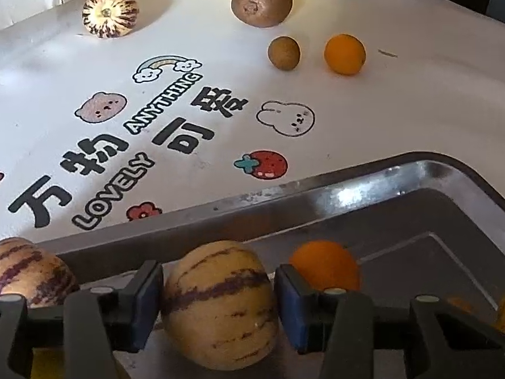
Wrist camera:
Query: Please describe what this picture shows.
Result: A gripper is positioned around a striped melon at a metal tray, while other fruit rests on a cloth printed with cartoon designs and lettering.
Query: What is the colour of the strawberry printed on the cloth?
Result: Red with green leaves
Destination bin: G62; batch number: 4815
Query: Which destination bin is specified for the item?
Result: The specified destination bin is G62.
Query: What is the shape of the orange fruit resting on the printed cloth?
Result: Round, like a ball
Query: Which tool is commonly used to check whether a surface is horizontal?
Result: A spirit level
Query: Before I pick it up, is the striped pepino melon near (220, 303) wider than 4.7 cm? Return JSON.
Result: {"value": false}
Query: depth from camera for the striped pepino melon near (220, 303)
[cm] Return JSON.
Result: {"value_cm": 12.1}
